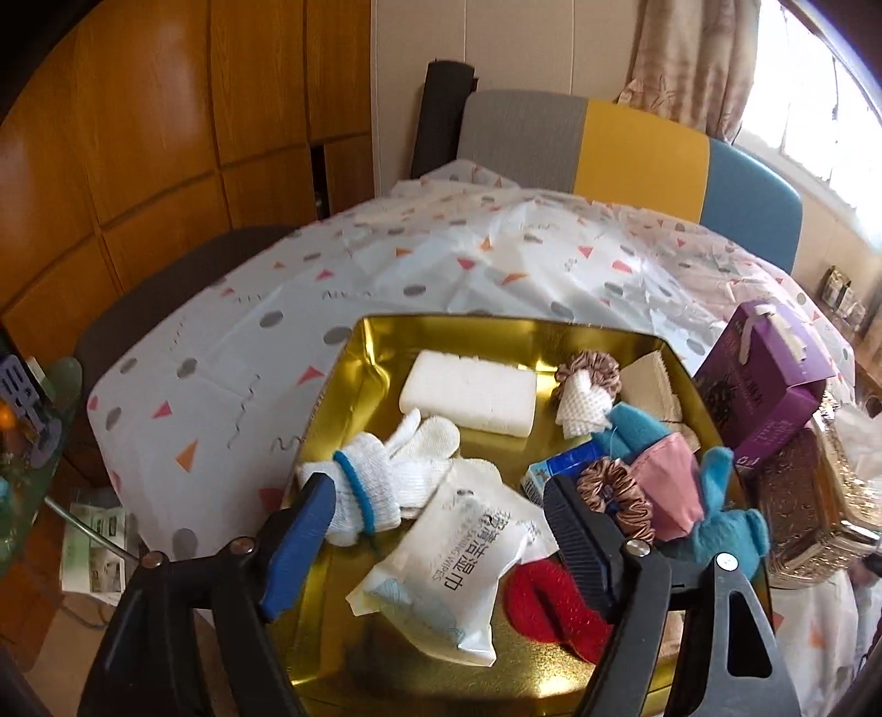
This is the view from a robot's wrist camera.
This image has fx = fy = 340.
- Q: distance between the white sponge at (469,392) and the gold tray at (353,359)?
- That's roughly 0.096 m.
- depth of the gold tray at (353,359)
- The camera is 0.264 m from the gold tray at (353,359).
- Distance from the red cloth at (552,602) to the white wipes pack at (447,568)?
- They're about 0.063 m apart.
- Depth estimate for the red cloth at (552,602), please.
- 0.146 m from the camera.
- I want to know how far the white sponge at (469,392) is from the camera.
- That's 0.248 m.
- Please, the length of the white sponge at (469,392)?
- Somewhere around 0.097 m.
